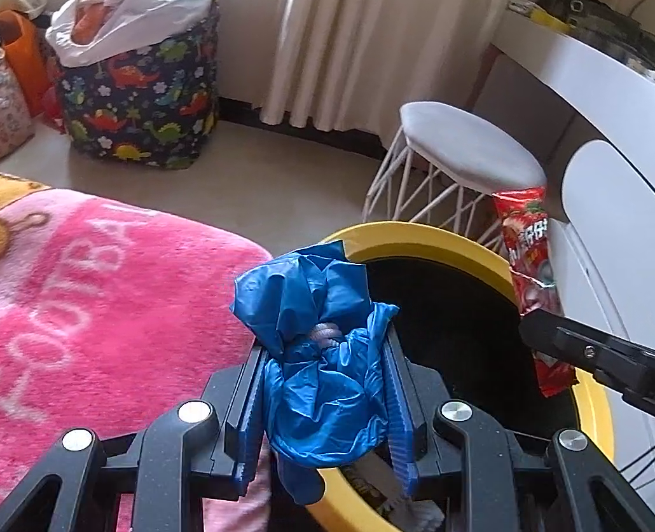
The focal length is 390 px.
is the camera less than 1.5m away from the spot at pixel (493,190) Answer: yes
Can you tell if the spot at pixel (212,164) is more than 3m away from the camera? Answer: no
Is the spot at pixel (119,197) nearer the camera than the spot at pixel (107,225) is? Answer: no
